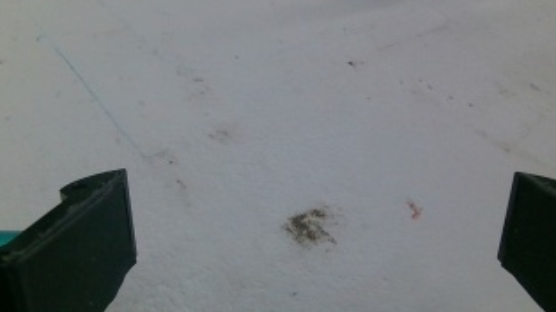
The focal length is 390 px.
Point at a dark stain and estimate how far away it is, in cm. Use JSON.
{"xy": [305, 229], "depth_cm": 17.5}
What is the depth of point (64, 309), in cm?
6.5
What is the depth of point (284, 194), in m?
0.188
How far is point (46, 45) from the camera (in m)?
0.257
